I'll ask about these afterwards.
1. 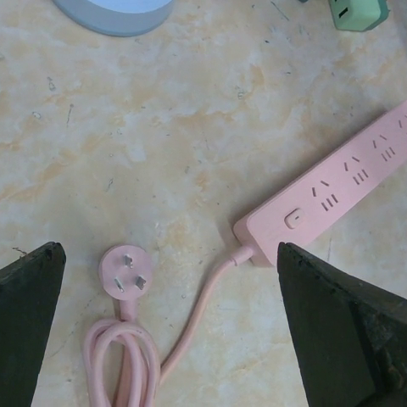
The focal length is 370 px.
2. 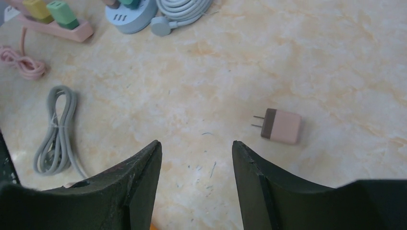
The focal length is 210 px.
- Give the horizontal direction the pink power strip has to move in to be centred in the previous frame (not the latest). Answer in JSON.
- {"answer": "left"}
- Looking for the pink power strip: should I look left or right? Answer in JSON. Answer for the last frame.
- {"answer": "left"}
